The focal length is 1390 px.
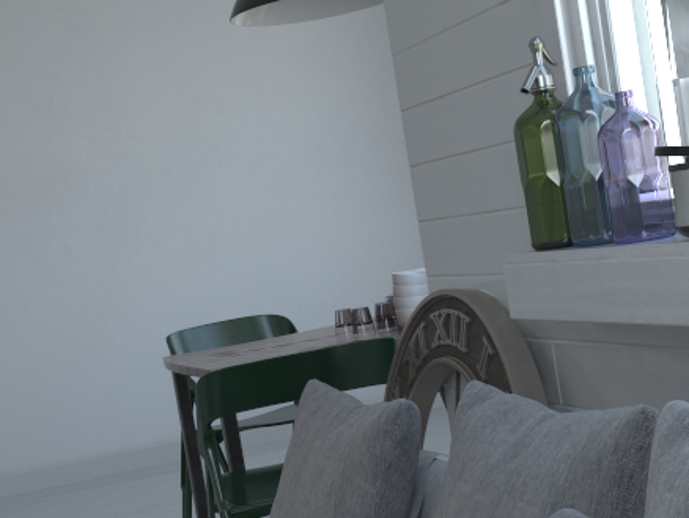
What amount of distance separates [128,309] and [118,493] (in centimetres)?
133

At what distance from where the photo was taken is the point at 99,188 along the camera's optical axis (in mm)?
8729

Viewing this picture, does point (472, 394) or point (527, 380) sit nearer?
point (472, 394)

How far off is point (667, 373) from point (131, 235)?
253 inches

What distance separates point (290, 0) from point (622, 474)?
12.4ft

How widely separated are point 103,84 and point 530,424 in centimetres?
687

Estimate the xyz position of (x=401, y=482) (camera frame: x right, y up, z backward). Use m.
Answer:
(0.11, -0.42, -2.63)

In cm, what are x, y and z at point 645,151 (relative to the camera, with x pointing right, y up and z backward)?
(212, 75, -1010)

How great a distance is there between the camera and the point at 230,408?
404cm

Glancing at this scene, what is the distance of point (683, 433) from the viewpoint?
1.80 metres

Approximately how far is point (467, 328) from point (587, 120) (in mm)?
5022

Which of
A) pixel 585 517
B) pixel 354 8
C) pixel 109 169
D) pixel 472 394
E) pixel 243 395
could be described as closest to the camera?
pixel 585 517

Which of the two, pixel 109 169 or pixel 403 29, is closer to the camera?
pixel 403 29

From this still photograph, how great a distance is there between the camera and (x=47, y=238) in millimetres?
8622

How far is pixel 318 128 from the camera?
919cm

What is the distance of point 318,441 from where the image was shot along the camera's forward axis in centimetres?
292

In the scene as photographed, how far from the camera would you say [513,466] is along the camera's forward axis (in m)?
2.20

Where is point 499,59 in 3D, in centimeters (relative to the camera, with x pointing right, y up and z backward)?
(34, 44, -315)

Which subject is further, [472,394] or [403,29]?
[403,29]

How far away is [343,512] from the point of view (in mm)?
2669

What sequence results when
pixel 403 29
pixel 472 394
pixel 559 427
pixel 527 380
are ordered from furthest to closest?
1. pixel 403 29
2. pixel 527 380
3. pixel 472 394
4. pixel 559 427

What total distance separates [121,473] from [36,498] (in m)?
0.65

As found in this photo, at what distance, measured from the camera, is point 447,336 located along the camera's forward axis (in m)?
3.50
